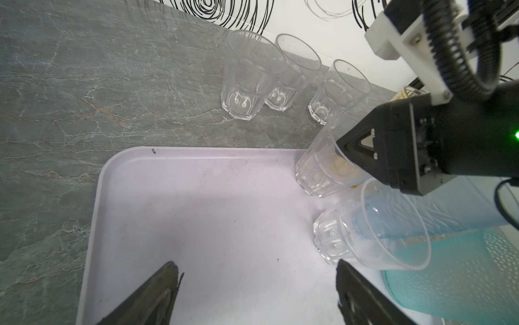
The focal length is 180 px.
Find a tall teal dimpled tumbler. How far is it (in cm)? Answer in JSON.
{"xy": [465, 289], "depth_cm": 16.9}
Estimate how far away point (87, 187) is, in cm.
17.3
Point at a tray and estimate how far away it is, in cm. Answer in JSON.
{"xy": [213, 209], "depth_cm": 20.5}
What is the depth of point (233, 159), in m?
0.247
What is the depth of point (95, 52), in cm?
24.9
